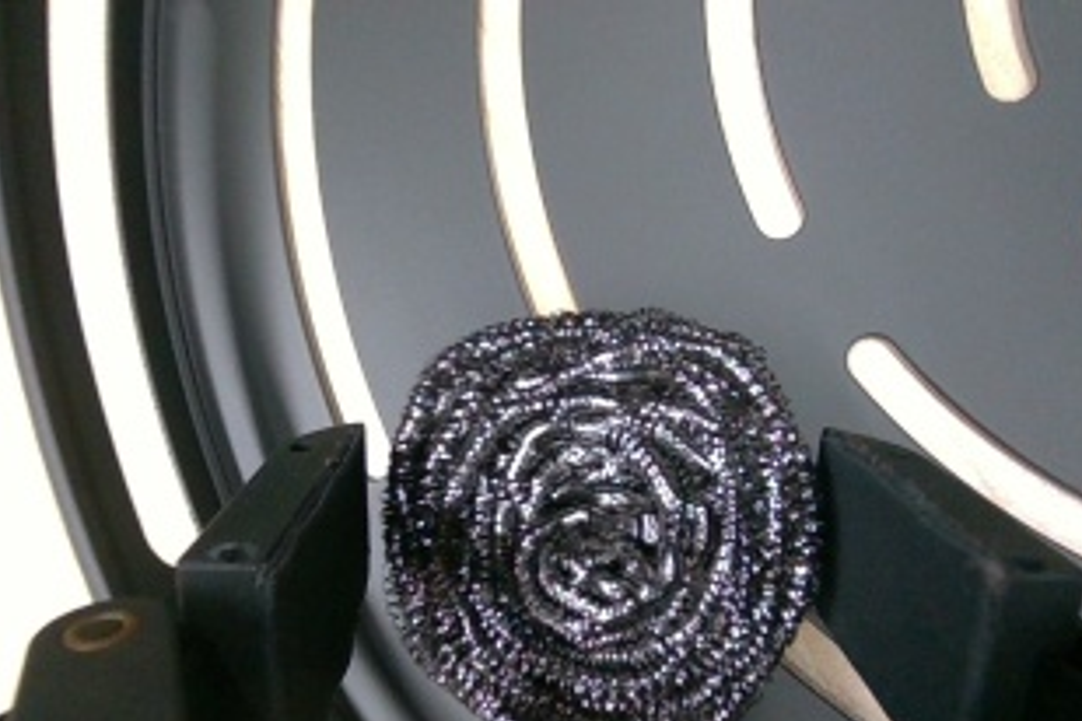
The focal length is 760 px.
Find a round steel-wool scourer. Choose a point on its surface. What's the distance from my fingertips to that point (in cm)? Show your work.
Where the fingertips would meet: at (573, 463), depth ≈ 11.2 cm
Round steel-wool scourer: at (604, 519), depth ≈ 8.2 cm
Forward = object depth - fingertip depth = 8.2 - 11.2 = -3.0 cm
Right of the fingertips ≈ 0.1 cm
Down from the fingertips ≈ 0.4 cm
Straight-line distance = sqrt(forward^2 + right^2 + down^2) = sqrt((-3.0)^2 + 0.1^2 + 0.4^2) = 3.0 cm
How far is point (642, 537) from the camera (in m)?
0.081
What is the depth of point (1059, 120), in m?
0.120
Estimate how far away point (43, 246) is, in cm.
15.5
